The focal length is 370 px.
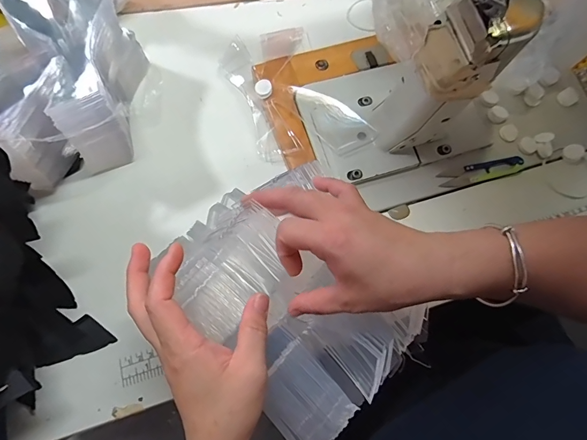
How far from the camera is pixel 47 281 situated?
360mm

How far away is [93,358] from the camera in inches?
13.54

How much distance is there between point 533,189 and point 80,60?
1.705ft

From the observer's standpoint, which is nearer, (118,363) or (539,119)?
(118,363)

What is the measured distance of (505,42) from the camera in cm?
27.2

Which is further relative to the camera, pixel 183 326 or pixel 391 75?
pixel 391 75

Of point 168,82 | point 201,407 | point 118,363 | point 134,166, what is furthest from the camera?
point 168,82

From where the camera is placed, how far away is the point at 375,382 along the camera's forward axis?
0.289m

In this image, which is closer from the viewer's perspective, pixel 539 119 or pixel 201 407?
pixel 201 407

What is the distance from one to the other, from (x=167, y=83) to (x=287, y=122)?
0.172 m

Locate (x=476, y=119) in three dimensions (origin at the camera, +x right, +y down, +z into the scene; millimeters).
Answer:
(224, -123, 451)

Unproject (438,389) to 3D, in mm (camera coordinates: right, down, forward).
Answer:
(159, 186, 404)

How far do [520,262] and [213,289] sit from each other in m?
0.216

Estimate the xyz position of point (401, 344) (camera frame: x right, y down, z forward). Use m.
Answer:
(0.086, 0.099, 0.293)

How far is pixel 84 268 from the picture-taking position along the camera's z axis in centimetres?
38.1

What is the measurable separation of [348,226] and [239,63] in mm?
318

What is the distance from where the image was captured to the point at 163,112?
457mm

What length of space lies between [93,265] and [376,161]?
0.325 m

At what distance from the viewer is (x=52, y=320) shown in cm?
35.7

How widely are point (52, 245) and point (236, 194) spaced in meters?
0.206

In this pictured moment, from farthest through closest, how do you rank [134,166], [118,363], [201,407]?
[134,166] > [118,363] > [201,407]

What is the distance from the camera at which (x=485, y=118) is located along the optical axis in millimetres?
452

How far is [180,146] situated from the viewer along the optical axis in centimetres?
43.9
